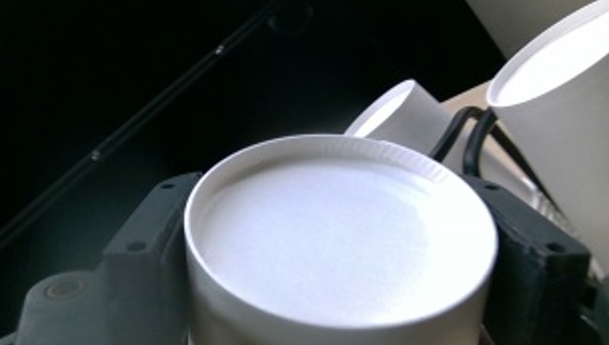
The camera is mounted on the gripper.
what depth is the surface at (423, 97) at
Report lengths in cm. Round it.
Roughly 23 cm.
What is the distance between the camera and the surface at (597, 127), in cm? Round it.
Its depth is about 13 cm.
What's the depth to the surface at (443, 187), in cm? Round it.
Estimated at 10 cm.
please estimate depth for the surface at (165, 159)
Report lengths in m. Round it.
1.26 m or so.
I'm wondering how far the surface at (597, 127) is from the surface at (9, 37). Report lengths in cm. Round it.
Looks like 136 cm.
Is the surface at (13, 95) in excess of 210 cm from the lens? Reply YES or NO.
NO.
